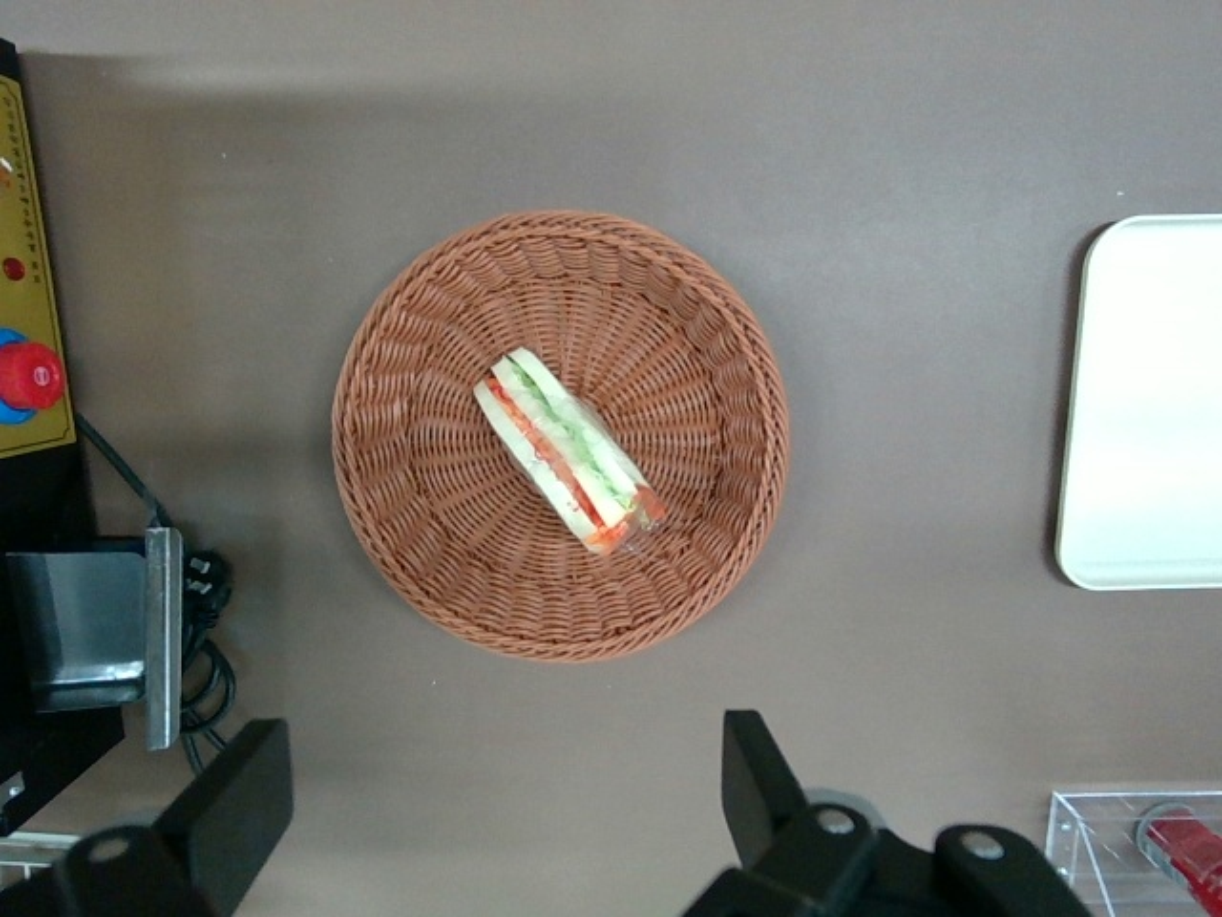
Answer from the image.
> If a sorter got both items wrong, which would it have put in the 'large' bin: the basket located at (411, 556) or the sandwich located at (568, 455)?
The sandwich
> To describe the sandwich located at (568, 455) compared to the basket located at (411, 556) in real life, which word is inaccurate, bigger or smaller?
Bigger
